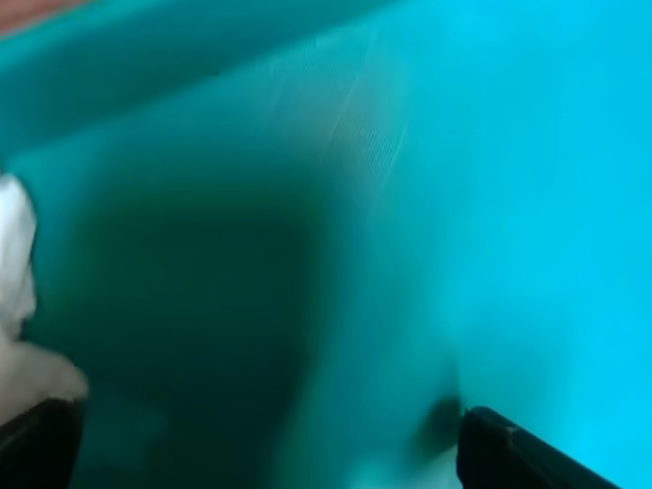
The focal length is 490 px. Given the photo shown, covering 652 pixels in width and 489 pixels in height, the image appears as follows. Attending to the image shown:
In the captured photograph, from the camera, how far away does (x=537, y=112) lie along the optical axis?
0.332 ft

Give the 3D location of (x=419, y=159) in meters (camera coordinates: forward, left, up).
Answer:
(0.099, -0.018, 0.017)

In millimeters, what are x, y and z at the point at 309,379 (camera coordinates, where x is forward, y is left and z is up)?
(101, 4, -28)

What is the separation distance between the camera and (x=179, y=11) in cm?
8.2

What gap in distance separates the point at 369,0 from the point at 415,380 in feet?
0.246

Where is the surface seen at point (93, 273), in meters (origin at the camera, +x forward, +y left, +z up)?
(0.092, 0.046, -0.006)

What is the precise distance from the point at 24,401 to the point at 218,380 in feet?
0.119

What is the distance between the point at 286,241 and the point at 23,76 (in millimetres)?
55

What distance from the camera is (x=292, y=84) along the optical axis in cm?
9.4

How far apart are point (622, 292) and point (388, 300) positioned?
4.9 cm

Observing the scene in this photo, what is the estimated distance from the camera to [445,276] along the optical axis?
0.102 meters

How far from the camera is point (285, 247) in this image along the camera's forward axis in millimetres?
97

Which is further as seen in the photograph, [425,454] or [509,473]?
[425,454]

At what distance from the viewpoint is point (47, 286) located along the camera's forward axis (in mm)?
91

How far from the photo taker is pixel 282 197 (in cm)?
9.6

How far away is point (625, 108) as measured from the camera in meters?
0.103

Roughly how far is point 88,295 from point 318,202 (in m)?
0.049

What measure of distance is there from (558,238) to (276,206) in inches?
2.26

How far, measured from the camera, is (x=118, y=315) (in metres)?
0.094

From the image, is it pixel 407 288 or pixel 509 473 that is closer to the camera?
pixel 509 473
